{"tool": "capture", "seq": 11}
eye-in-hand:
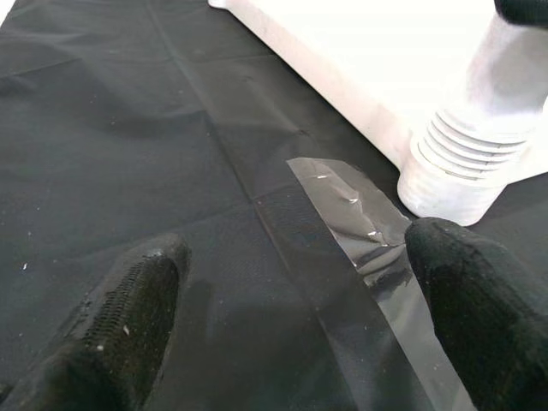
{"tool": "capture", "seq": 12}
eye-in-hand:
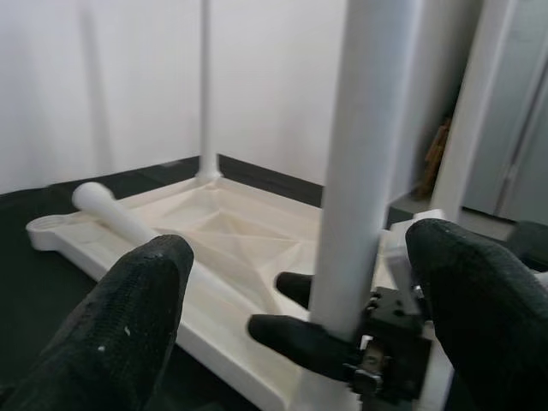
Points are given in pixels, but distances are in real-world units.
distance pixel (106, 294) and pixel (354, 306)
~0.167 m

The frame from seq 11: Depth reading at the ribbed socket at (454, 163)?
~0.150 m

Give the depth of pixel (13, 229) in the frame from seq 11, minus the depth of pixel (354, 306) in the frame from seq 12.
-0.042 m

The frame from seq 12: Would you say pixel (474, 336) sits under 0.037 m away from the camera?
no

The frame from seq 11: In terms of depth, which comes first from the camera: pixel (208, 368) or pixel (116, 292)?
pixel (116, 292)

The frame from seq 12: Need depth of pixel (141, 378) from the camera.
~0.066 m

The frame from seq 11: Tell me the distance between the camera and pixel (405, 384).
~0.125 m

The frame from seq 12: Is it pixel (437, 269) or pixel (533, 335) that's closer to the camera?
pixel (533, 335)

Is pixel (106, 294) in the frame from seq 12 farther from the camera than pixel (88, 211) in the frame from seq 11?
no

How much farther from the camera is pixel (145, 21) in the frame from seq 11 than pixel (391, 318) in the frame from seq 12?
0.169 m

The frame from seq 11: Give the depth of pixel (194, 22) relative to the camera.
~0.376 m

